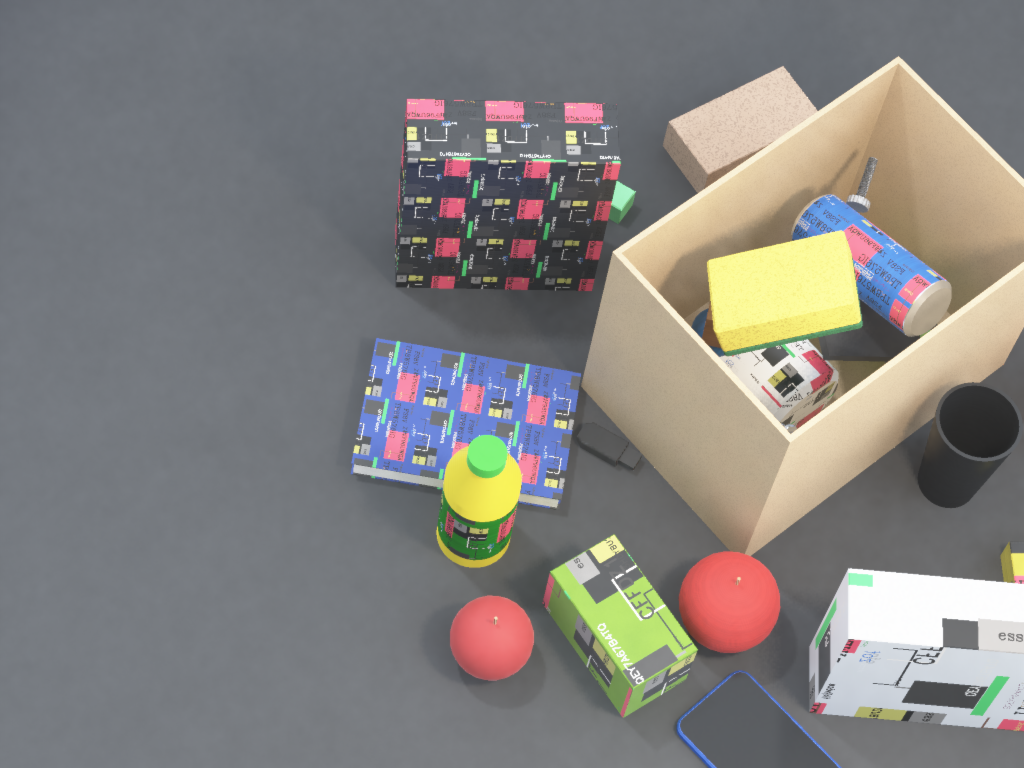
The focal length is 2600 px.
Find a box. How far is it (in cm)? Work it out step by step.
Position in the image: (735, 127)
Edge pixels: (675, 162), (794, 81)
Apparent size = sqrt((794 - 675)^2 + (162 - 81)^2) = 144 px
Actual size: about 12.7 cm
Distance from the camera = focal length * actual size / apparent size = 2600 * 12.7 / 144 = 229.3 cm
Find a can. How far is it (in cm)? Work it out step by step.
Position in the image: (880, 267)
Edge pixels: (801, 212), (940, 318)
Apparent size = sqrt((940 - 801)^2 + (318 - 212)^2) = 175 px
Actual size: about 14.0 cm
Distance from the camera = focal length * actual size / apparent size = 2600 * 14.0 / 175 = 208.0 cm
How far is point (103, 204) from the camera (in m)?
2.192
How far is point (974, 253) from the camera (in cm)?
212.5
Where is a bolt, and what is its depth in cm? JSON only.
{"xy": [865, 183], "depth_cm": 210.2}
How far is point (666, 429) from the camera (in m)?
2.060
